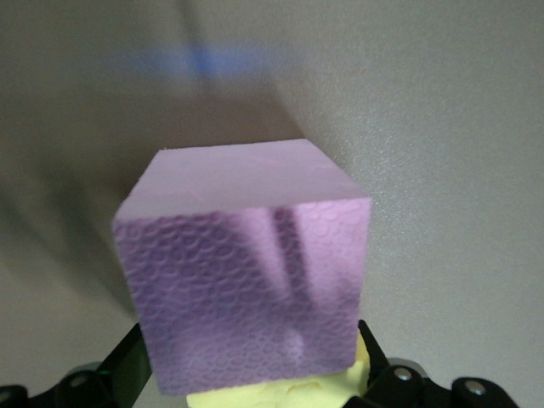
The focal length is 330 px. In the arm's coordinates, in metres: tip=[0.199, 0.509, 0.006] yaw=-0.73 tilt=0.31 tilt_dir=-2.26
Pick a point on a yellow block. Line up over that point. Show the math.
Yellow block: at (273, 392)
Spot straight below the gripper: (253, 309)
Gap right in the picture: about 0.009 m
Gap up in the picture: about 0.019 m (measured in the arm's xy plane; from this camera angle, the point appears below the landing spot)
Picture right, in the arm's axes = (cos(yaw), sin(yaw)) = (cos(-0.73), sin(-0.73)) = (0.745, -0.667)
Picture up, in the arm's axes = (-sin(yaw), cos(yaw)) = (0.667, 0.745)
Move = gap right * picture right + gap up * picture up = 0.009 * (0.745, -0.667) + 0.019 * (0.667, 0.745) = (0.019, 0.008) m
New position = tip + move = (0.199, 0.509) + (0.019, 0.008) = (0.218, 0.517) m
Distance to move = sqrt(0.019^2 + 0.008^2) = 0.021 m
Lined up before moving (within 0.02 m)? 0.021 >= 0.02, so no
